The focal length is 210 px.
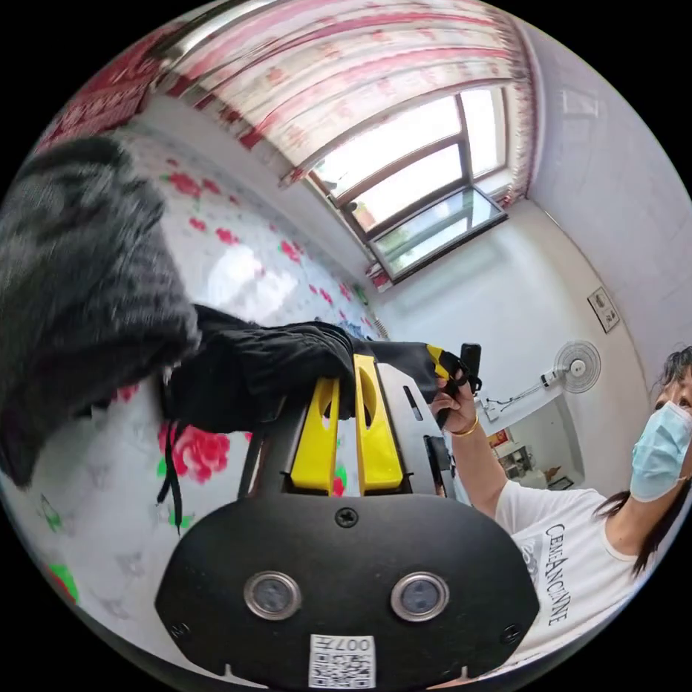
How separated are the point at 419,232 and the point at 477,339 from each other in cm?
115.4

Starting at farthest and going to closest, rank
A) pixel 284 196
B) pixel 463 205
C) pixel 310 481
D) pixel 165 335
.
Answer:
pixel 463 205, pixel 284 196, pixel 165 335, pixel 310 481

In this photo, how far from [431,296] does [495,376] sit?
0.973 meters

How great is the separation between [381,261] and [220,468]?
6.589ft

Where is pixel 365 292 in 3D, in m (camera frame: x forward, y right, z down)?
(2.314, 0.219, -0.600)

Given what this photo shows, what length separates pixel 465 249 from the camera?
5.801ft

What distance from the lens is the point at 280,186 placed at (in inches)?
45.01

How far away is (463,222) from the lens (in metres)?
1.609

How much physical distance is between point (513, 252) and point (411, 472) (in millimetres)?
2338

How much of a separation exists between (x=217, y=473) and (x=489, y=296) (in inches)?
85.21

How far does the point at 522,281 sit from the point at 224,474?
91.73 inches

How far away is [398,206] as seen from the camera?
1723mm

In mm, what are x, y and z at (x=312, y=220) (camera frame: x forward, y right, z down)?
(1444, -262, -969)

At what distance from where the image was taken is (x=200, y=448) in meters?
0.302

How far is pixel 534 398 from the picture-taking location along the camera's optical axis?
1.290 meters

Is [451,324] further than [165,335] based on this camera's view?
Yes

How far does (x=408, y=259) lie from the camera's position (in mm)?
1932

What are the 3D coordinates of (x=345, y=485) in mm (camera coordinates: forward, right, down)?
(555, -3, 427)

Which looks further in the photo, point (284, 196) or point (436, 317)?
point (436, 317)

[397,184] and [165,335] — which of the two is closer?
[165,335]

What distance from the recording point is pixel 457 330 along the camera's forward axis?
5.833 feet

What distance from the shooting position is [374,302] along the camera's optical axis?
2259 mm

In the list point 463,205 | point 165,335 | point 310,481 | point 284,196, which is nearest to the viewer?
point 310,481
